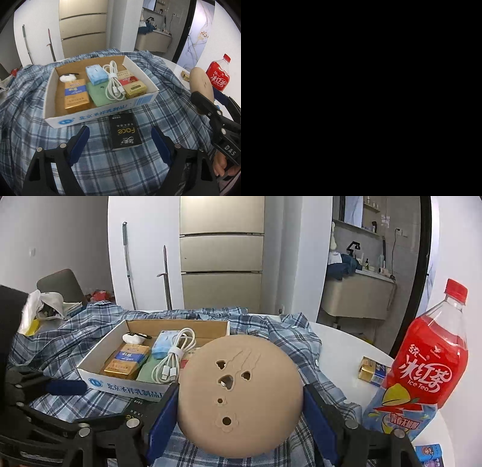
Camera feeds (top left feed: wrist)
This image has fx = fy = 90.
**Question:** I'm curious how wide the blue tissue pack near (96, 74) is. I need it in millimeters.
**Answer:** 48 mm

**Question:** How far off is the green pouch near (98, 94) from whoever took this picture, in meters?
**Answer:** 0.209 m

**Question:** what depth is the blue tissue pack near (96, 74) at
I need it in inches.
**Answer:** 8.8 in

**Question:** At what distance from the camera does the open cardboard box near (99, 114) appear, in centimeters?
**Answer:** 16.8 cm

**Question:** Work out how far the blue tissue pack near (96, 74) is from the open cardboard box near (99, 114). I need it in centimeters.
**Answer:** 11.1 cm

